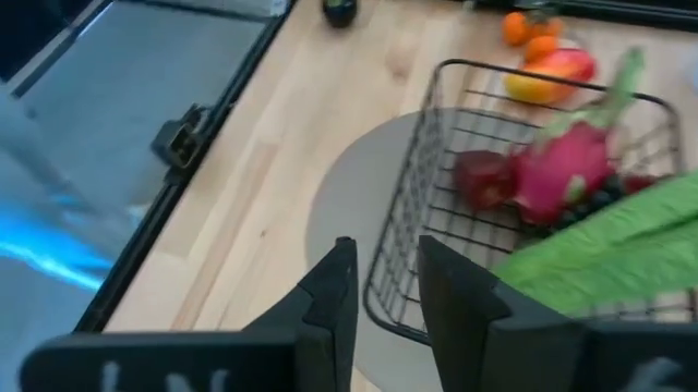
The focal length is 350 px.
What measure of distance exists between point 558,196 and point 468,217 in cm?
10.6

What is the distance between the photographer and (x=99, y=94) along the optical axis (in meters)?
1.710

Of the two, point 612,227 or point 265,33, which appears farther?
point 265,33

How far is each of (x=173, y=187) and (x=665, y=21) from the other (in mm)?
776

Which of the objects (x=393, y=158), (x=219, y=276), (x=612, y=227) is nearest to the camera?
(x=612, y=227)

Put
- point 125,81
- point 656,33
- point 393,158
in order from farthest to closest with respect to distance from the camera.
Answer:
point 125,81
point 656,33
point 393,158

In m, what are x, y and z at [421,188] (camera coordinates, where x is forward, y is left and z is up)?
(0.441, -0.095, 0.010)

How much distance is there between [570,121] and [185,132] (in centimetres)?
43.3

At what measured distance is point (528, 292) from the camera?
0.939 ft

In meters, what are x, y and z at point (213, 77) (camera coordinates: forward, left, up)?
(1.714, 0.653, 0.587)

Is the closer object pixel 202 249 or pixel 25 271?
pixel 202 249

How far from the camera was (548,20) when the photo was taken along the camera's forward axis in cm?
52.2

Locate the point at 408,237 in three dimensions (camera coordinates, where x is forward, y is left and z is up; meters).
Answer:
(0.410, -0.073, -0.048)

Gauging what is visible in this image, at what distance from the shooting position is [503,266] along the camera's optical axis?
0.317 meters

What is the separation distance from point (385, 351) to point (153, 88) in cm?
181.0

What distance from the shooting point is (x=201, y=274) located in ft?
1.307

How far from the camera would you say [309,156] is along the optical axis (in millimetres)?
471

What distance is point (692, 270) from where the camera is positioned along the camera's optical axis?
0.222m

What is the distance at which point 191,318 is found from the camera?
14.77 inches

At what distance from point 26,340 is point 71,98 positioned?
1.177m

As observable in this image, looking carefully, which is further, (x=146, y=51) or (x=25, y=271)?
(x=146, y=51)

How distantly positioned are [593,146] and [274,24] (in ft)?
1.705

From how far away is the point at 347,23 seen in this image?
0.586 meters
